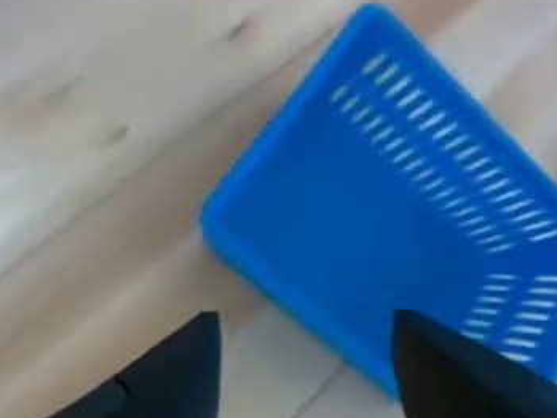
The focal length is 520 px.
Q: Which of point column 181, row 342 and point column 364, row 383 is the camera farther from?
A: point column 364, row 383
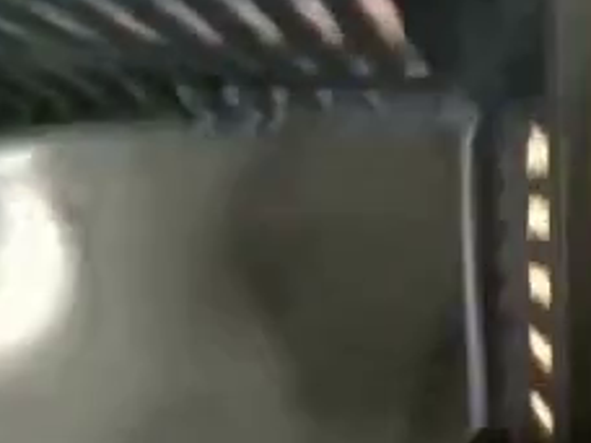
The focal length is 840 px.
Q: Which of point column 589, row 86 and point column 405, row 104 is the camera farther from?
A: point column 405, row 104
